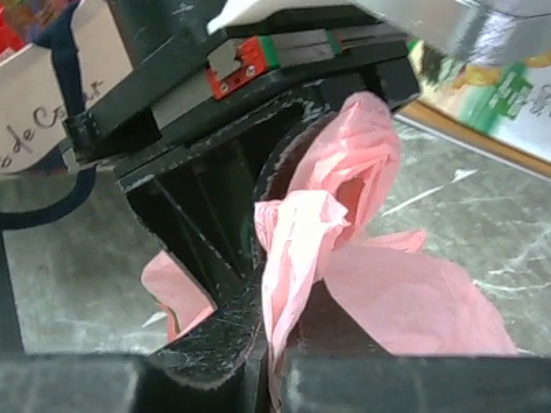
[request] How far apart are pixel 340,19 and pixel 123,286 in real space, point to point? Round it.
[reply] Roughly 40 centimeters in a straight line.
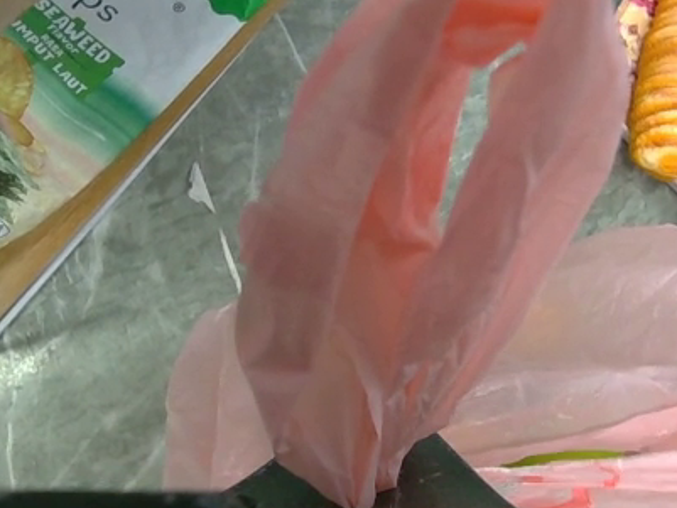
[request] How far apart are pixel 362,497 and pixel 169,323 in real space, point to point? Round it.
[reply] Roughly 28 centimeters in a straight line.
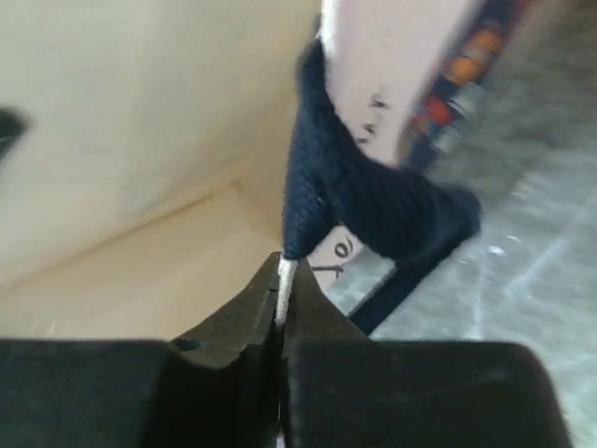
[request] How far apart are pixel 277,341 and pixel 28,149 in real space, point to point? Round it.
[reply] Roughly 22 centimeters in a straight line.
